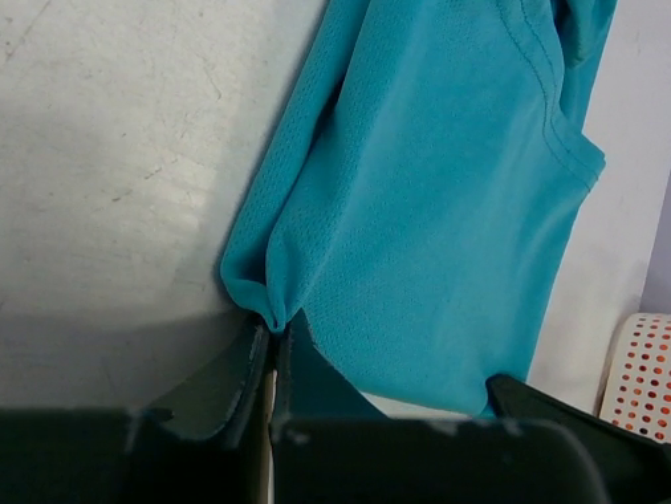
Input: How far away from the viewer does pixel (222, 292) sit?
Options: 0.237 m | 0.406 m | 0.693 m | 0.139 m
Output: 0.139 m
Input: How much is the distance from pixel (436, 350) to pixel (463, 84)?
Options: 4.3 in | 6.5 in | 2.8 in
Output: 4.3 in
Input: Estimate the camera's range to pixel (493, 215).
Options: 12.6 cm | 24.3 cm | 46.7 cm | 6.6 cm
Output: 24.3 cm
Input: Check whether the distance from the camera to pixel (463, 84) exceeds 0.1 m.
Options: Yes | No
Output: Yes
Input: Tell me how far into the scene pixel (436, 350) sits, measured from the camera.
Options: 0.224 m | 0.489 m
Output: 0.224 m
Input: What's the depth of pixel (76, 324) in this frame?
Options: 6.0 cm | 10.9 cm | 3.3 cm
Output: 10.9 cm
